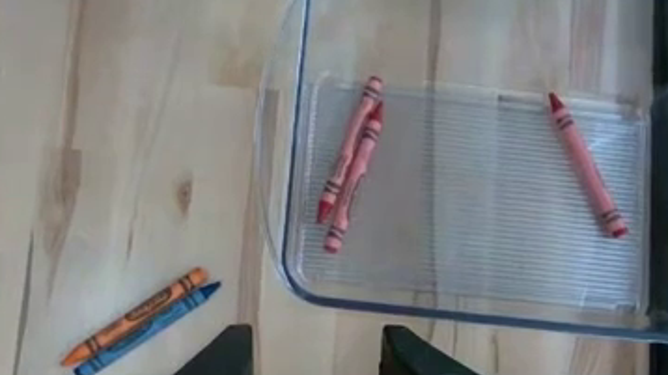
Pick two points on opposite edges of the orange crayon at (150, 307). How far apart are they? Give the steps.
Real span ≈ 9.2 cm
Edge pixels: (63, 366), (204, 272)
Span in the image = √((204 - 63)² + (366 - 272)²) = 169 px
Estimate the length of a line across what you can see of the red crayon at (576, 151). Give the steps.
Real span ≈ 9.4 cm
Edge pixels: (548, 94), (619, 236)
Span in the image = √((619 - 548)² + (236 - 94)²) = 159 px
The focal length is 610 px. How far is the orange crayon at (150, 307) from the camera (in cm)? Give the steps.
Distance from the camera = focal length · real span / span in the image = 610 · 9.2 / 169 = 33.2 cm
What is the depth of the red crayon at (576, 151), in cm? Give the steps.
Distance from the camera = focal length · real span / span in the image = 610 · 9.4 / 159 = 36.1 cm
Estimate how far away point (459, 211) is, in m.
0.35
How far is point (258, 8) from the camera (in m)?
0.36
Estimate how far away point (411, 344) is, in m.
0.10
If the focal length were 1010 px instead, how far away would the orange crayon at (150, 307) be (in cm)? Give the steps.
Distance from the camera = focal length · real span / span in the image = 1010 · 9.2 / 169 = 55.0 cm
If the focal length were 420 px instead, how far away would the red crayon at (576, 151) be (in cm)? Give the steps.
Distance from the camera = focal length · real span / span in the image = 420 · 9.4 / 159 = 24.8 cm
